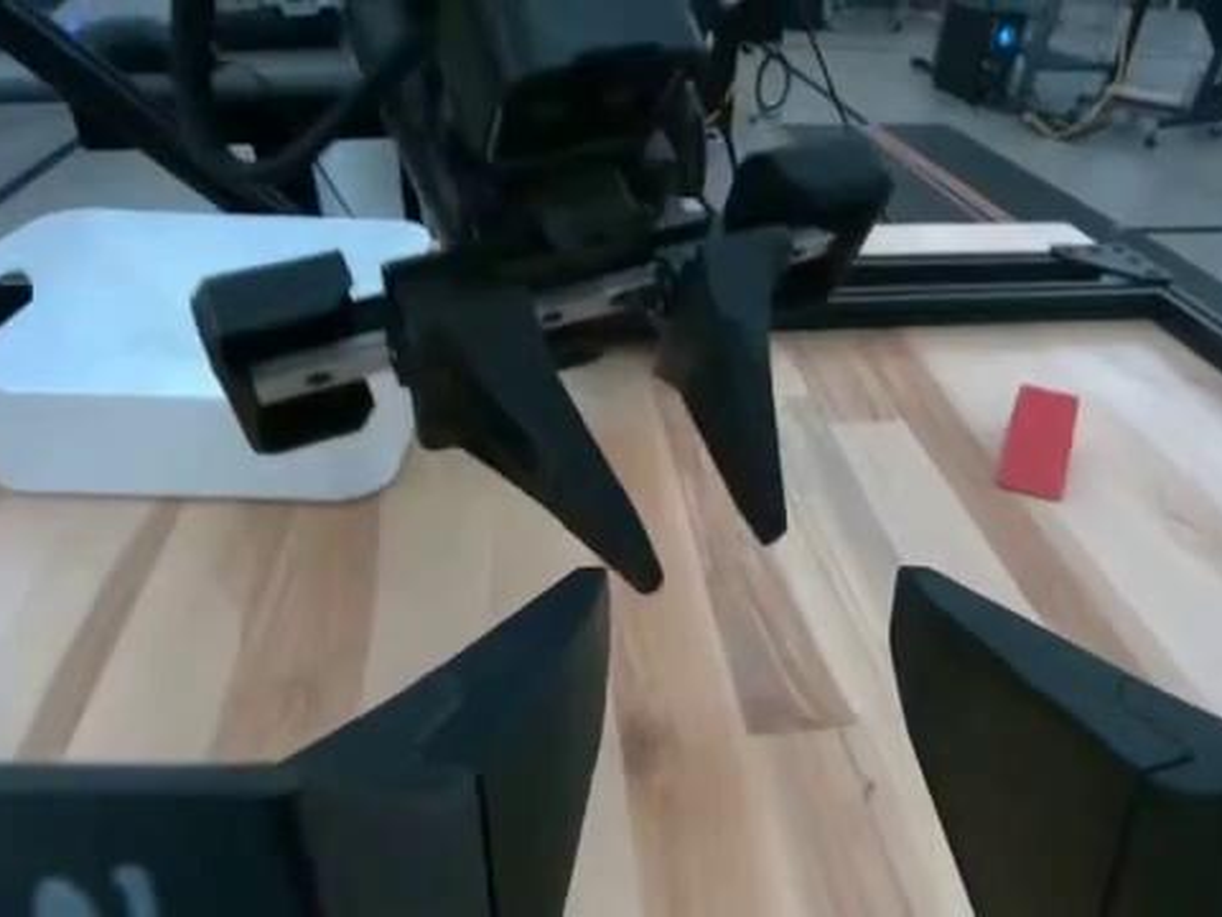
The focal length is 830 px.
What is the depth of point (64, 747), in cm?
26.5
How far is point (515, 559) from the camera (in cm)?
34.7
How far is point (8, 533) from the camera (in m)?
0.342
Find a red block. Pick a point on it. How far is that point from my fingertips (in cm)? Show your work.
Where the fingertips would meet: pixel (756, 605), depth ≈ 10.9 cm
Red block: pixel (1034, 457), depth ≈ 40.9 cm
Forward = object depth − fingertip depth = 40.9 − 10.9 = 30.0 cm
Right of the fingertips ≈ 16.7 cm
Down from the fingertips ≈ -2.2 cm
Distance = √(forward² + right² + down²) = √(30.0² + 16.7² + (-2.2)²) = 34.4 cm
